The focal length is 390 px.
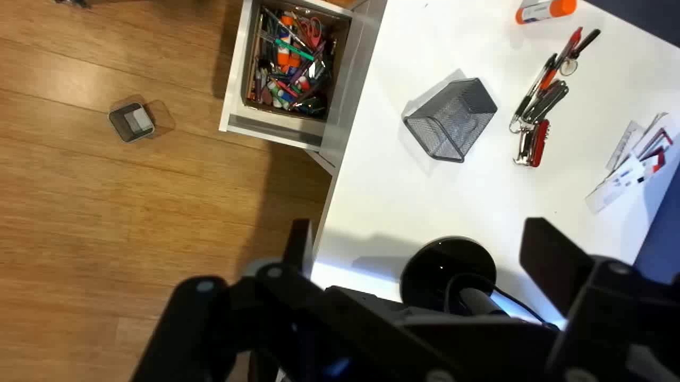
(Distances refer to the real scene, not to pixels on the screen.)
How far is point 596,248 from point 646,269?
12.6 cm

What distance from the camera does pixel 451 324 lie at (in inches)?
3.80

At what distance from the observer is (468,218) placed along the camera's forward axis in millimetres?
745

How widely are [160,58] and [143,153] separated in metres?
0.305

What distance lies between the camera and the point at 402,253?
73.0 centimetres

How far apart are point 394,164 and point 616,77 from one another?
0.461m

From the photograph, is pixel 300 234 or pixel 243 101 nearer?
pixel 300 234

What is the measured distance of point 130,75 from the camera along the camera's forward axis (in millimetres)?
1200

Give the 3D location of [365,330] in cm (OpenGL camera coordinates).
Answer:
(0.5, -3.0, -8.6)

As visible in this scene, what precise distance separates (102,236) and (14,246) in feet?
0.824

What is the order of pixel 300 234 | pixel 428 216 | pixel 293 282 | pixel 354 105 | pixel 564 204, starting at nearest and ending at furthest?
pixel 293 282, pixel 300 234, pixel 354 105, pixel 428 216, pixel 564 204

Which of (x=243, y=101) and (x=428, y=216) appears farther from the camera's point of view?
(x=243, y=101)

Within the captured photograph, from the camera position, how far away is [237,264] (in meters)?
1.436

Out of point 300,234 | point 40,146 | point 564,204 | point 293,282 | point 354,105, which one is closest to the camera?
point 293,282

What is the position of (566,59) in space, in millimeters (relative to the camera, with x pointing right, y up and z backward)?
(399, 240, -695)

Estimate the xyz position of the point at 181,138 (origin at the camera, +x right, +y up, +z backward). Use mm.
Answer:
(-528, 181, -1279)

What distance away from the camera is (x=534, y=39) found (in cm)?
67.8

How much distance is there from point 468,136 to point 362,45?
0.264m

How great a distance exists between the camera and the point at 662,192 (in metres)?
0.832

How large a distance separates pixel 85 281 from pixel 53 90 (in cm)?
62.6

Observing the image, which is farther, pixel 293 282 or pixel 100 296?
pixel 100 296

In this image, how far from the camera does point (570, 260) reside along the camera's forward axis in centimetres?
12.7

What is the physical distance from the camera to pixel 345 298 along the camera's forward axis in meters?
0.098
